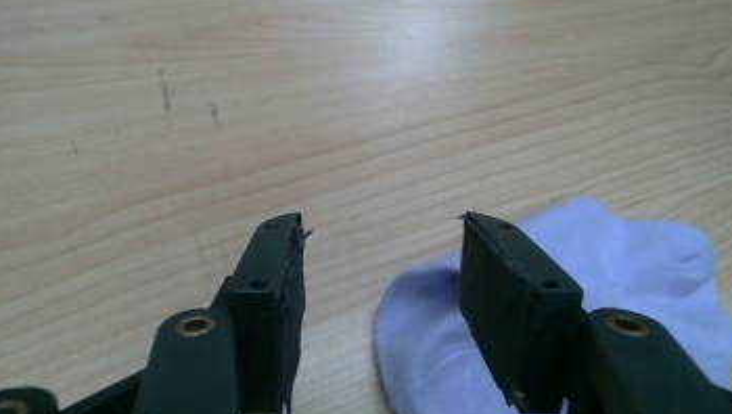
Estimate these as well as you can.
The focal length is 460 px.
camera to point (283, 283) distance pls
Give it in centimetres.
Answer:
8.2 centimeters
how far is point (218, 210) from point (375, 295) in real life
Give it in centimetres.
Answer:
7.4 centimeters
What's the 3D distance point (352, 339) to point (197, 28), in centimetres?
Answer:
19.5 centimeters
What's the depth of point (109, 224) in this frame, in centimetres?
Answer:
17.5 centimeters
need distance point (283, 283) to point (109, 224)
Give it in centimetres.
Answer:
12.8 centimeters
How much farther than point (218, 210) is point (676, 47) from the camera, in centimetres?
Answer:
11.1 centimeters
Report the depth value at point (197, 28). Give it in centimetres.
Answer:
25.2 centimeters
